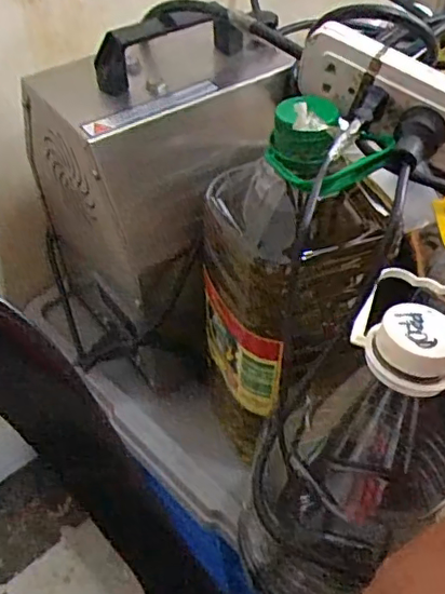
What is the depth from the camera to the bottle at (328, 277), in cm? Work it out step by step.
Edges: (380, 162), (216, 412)
Real size across the view ≈ 23.9 cm
Apparent size = sqrt((380 - 216)^2 + (412 - 162)^2) = 299 px
Focal length ≈ 610 px
Distance from the camera = focal length * real size / apparent size = 610 * 23.9 / 299 = 48.8 cm
